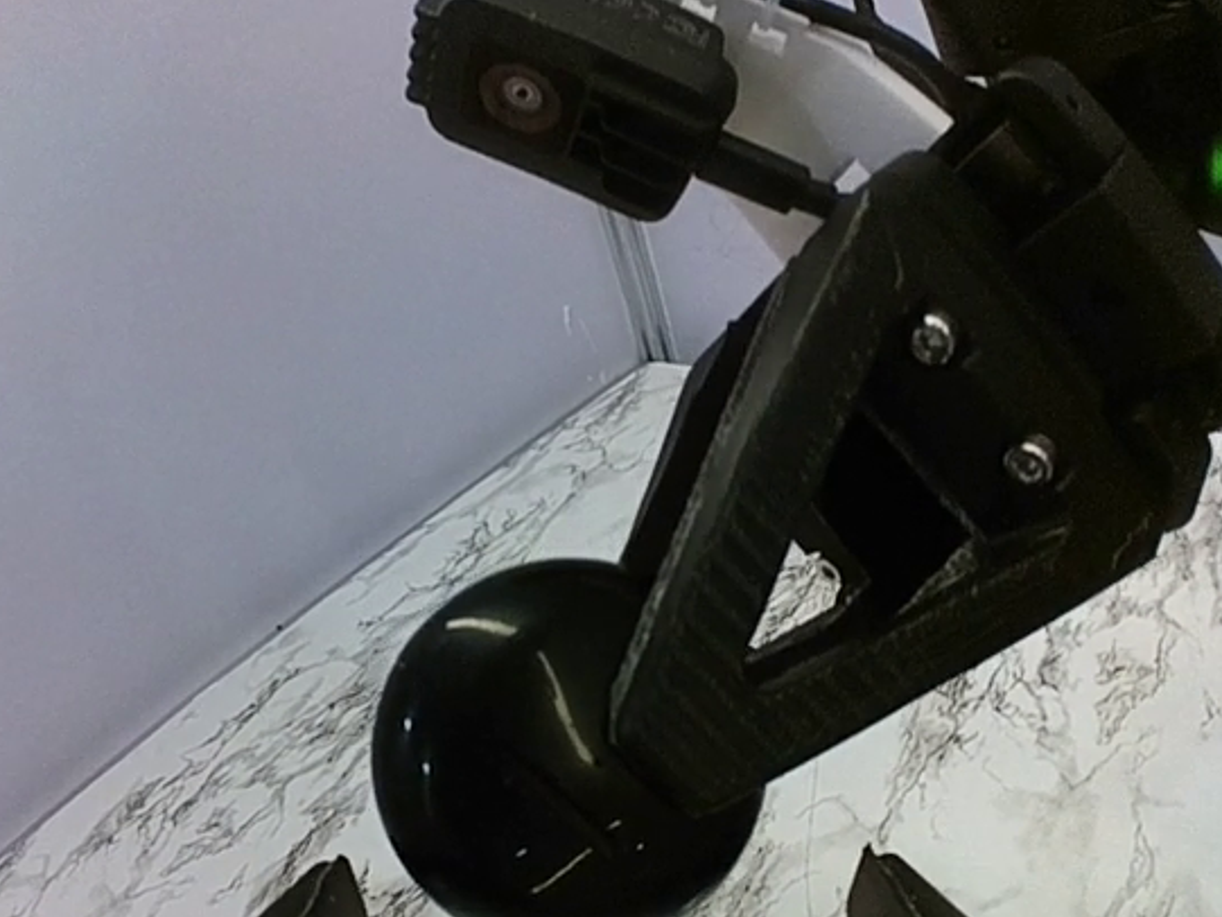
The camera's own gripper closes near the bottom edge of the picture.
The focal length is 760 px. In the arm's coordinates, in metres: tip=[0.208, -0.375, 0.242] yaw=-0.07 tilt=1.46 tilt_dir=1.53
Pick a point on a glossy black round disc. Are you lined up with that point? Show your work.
Glossy black round disc: pixel (518, 818)
Where the gripper would land if lowered straight down: (606, 904)
Error right in the image ≈ -0.004 m
Error up in the image ≈ -0.002 m
Image right, in the arm's axes = (cos(yaw), sin(yaw)) = (cos(-0.07), sin(-0.07)) = (0.998, -0.070)
Image up, in the arm's axes = (-sin(yaw), cos(yaw)) = (0.070, 0.998)
Move = error right × image right + error up × image up = -0.004 × (0.998, -0.070) + (-0.002) × (0.070, 0.998) = (-0.004, -0.002) m
New position = tip + move = (0.208, -0.375) + (-0.004, -0.002) = (0.204, -0.377) m
Length of the move = √((-0.004)² + (-0.002)²) = 0.004 m
Lined up (within 0.02 m)? 0.004 < 0.02, so yes
